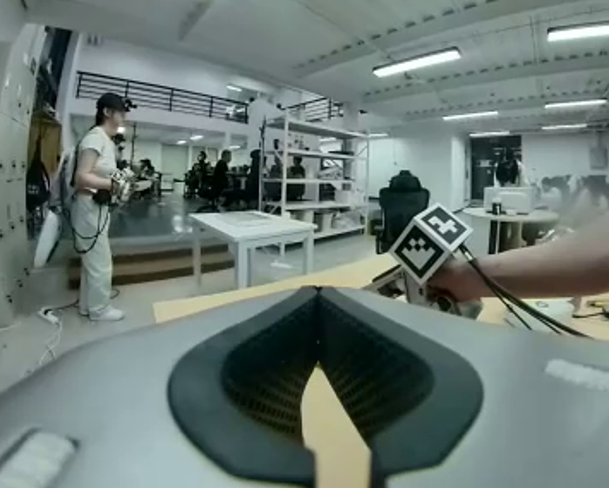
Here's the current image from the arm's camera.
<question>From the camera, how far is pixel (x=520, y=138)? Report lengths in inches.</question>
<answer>157 inches.</answer>
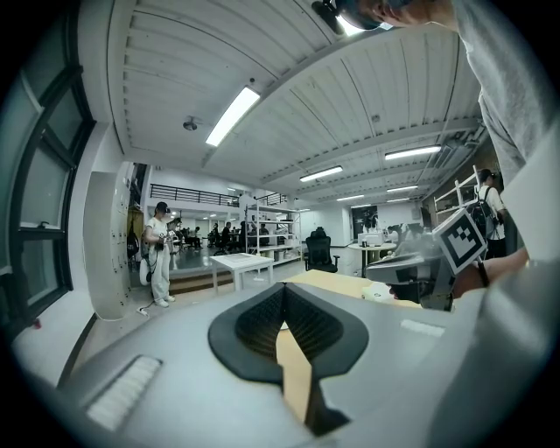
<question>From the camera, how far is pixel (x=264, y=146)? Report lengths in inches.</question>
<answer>99 inches.</answer>
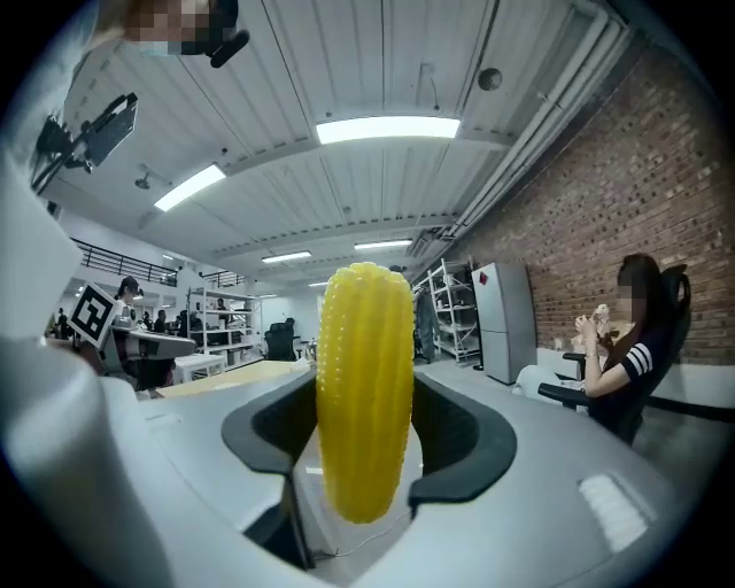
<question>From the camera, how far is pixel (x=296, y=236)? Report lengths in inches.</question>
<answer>129 inches.</answer>
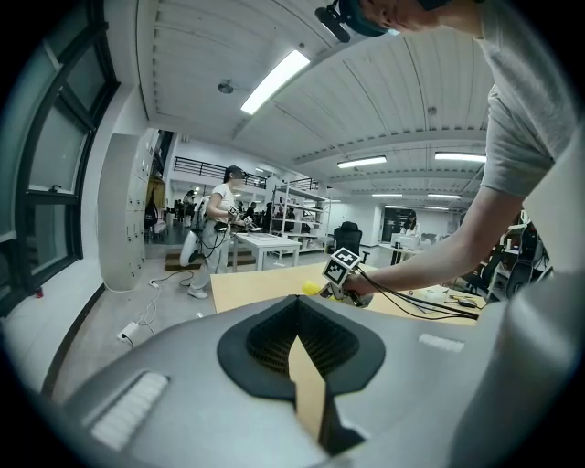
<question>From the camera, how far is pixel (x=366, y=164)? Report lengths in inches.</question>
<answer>135 inches.</answer>
